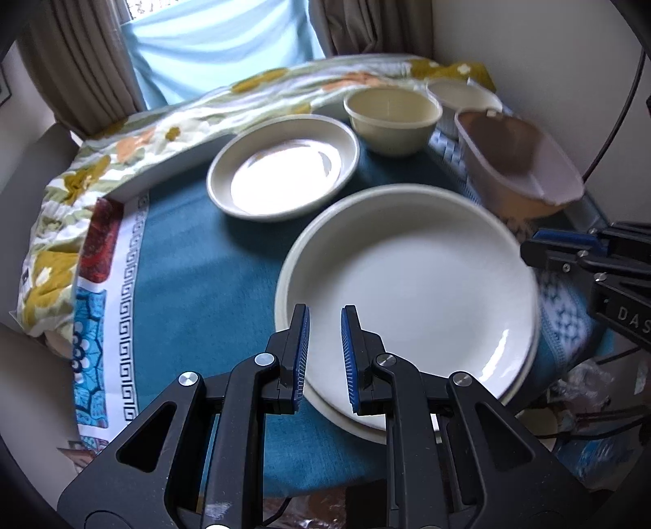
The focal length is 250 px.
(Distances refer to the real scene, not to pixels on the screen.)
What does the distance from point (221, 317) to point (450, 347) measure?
192 millimetres

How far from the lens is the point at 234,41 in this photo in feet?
3.114

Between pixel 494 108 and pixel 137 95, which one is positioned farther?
pixel 137 95

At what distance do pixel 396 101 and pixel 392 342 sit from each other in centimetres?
29.4

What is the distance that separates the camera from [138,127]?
2.952 ft

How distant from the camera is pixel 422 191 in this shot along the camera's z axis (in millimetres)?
196

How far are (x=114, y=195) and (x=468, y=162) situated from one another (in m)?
0.507

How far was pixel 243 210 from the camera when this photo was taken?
0.245m

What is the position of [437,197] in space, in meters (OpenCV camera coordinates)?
(0.092, -0.043, 0.192)

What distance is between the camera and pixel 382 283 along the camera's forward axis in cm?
19.4

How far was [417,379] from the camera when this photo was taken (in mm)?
65

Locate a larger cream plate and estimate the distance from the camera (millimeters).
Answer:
[357,427], 118 millimeters

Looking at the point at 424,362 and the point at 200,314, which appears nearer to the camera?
the point at 424,362

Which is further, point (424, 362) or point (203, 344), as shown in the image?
point (203, 344)

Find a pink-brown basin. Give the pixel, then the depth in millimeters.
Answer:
(517, 166), 250 millimeters

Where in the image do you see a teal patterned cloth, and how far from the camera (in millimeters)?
(204, 264), 237 millimeters

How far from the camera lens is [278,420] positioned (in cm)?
15.5

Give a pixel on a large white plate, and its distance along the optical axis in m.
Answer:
(407, 285), 0.190 m

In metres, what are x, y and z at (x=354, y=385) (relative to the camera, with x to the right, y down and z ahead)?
(0.009, 0.043, 0.070)

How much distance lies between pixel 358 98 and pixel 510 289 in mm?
274

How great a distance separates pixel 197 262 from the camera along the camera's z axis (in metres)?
0.241
